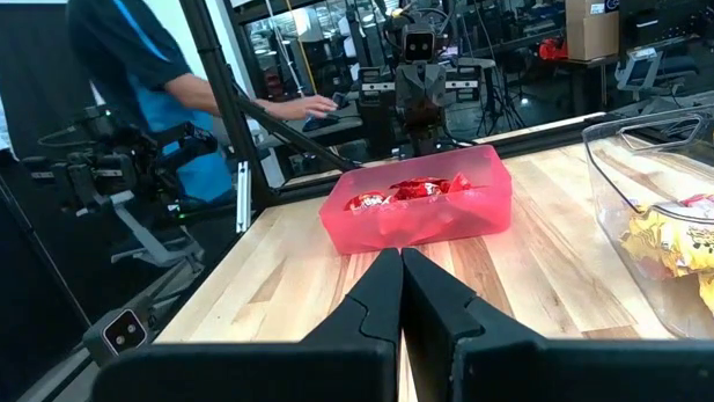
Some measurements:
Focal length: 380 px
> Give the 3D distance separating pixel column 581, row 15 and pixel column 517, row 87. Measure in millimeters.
1395 mm
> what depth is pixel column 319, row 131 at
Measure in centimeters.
121.2 cm
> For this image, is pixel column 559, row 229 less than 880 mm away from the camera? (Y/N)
Y
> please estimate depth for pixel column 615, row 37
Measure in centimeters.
203.4 cm
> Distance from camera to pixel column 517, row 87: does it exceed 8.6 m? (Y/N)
N
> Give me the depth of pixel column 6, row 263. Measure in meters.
1.801 m
